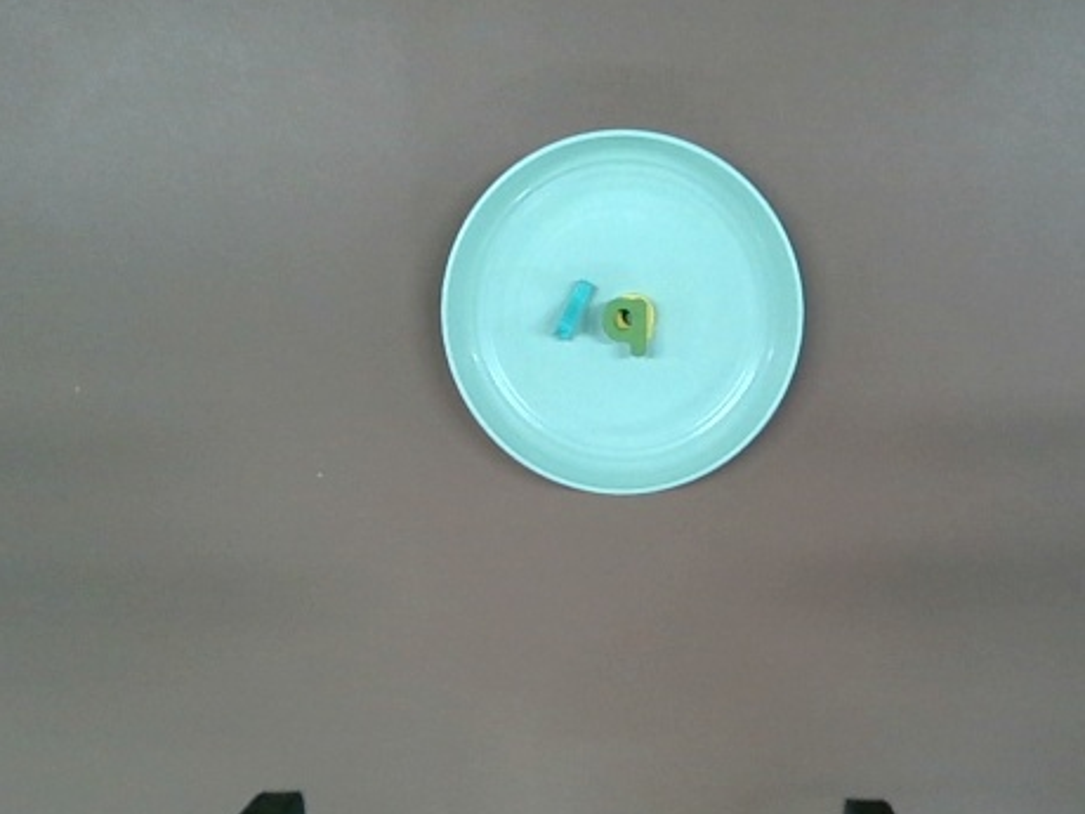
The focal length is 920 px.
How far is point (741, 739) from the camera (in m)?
0.61
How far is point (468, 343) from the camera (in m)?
0.51
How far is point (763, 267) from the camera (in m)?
0.51
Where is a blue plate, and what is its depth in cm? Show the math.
Location: (623, 211)
Opposite edges: (442, 311), (803, 311)
Size in pixels = 803 − 442 = 361 px
True size ≈ 19.9 cm
Distance from the camera = focal length × true size / size in pixels = 920 × 19.9 / 361 = 50.7 cm
